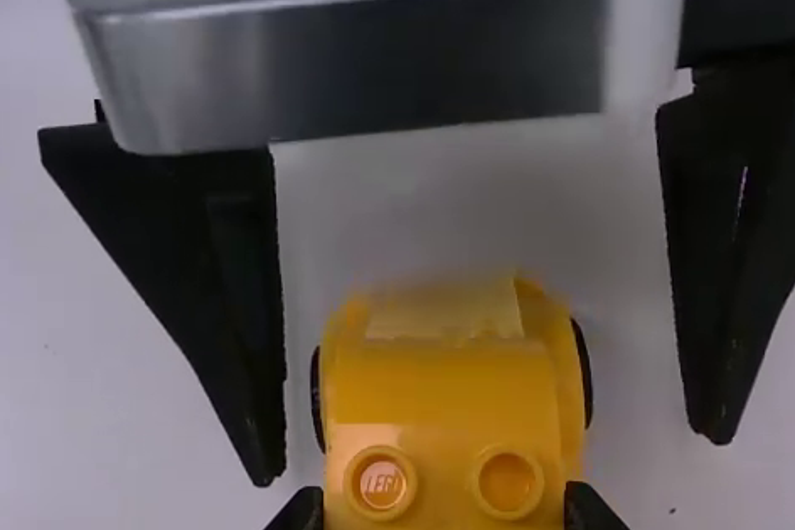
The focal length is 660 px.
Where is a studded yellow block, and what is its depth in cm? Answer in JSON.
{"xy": [453, 387], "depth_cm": 9.2}
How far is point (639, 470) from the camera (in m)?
0.157
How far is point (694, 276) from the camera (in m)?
0.135
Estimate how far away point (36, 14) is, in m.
0.230
